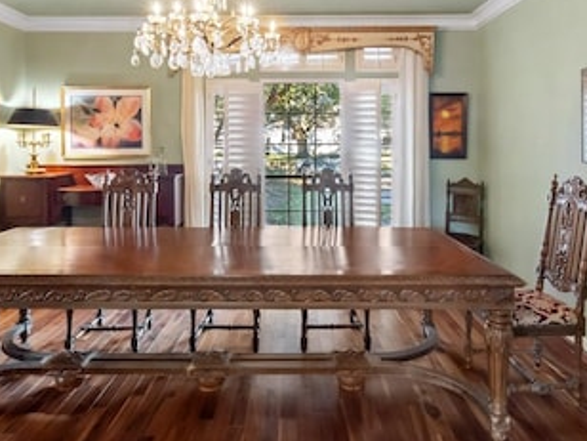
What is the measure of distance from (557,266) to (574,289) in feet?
0.88

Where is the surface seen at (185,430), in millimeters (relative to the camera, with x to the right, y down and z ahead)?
(-504, 954, 2497)

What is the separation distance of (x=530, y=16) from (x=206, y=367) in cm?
347

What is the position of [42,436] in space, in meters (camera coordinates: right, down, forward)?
(-1.15, 0.96, 2.45)

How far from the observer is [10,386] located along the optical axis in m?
2.92

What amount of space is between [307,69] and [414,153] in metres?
1.35

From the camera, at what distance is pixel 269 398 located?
9.19 ft

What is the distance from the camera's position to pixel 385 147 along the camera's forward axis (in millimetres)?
5014

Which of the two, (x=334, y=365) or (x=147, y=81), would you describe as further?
(x=147, y=81)

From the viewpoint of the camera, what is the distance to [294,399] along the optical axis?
2783 millimetres

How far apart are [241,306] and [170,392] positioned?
1031 mm

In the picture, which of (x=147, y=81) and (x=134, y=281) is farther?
(x=147, y=81)

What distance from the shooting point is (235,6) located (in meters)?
4.22

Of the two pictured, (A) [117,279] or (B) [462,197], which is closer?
(A) [117,279]

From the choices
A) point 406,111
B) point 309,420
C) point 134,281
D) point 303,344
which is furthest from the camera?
point 406,111

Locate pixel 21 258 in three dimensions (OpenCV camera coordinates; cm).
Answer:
(-128, 16, 240)

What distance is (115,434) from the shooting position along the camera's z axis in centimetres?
247

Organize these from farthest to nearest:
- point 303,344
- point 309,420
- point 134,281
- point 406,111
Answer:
point 406,111
point 303,344
point 309,420
point 134,281

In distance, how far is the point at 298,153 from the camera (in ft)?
16.8

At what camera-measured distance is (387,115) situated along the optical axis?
16.3 feet

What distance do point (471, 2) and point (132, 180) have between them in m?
3.32

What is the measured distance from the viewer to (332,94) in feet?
16.5

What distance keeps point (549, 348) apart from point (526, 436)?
119cm
